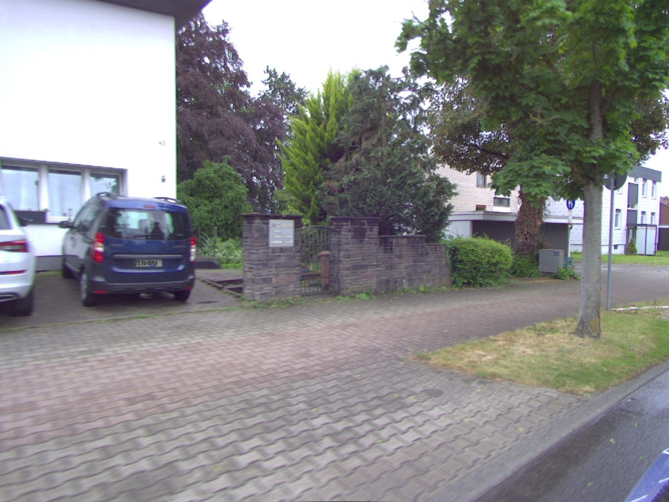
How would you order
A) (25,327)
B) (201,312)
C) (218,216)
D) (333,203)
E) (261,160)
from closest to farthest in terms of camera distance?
1. (25,327)
2. (201,312)
3. (333,203)
4. (218,216)
5. (261,160)

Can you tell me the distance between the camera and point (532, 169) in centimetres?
513

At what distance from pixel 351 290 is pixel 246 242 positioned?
2.59 meters

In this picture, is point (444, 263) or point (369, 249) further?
point (444, 263)

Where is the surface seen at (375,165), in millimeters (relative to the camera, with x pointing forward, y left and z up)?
(12231, -1213, 2445)

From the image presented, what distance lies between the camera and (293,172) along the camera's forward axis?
48.8 feet

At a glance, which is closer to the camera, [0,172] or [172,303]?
[172,303]

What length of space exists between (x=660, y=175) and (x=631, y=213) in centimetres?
685

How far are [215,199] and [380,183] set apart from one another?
763cm

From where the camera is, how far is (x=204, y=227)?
15.6 metres

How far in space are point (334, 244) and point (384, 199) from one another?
9.65 feet

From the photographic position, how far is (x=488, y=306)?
852 cm

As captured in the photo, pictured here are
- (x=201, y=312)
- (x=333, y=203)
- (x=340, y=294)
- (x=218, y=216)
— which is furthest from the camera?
(x=218, y=216)

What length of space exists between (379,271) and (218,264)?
570 cm

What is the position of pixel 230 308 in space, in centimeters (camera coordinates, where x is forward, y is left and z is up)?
(720, 179, -96)

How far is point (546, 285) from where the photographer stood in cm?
1243

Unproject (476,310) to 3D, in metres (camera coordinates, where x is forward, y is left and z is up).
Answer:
(7.83, -2.68, -1.09)

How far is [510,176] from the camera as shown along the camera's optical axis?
5.30 m

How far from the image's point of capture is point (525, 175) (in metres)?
5.23

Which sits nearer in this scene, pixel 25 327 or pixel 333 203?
pixel 25 327

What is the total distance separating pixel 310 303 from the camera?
790cm

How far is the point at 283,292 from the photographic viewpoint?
26.3ft

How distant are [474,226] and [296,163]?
10.1 m
